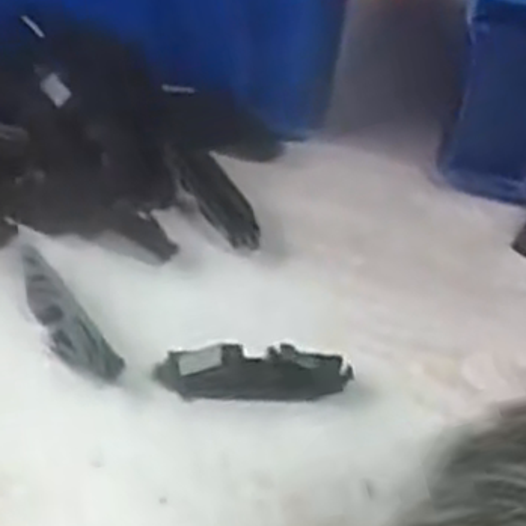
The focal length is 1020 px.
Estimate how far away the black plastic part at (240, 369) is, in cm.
43.6
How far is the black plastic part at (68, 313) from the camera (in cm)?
46.3
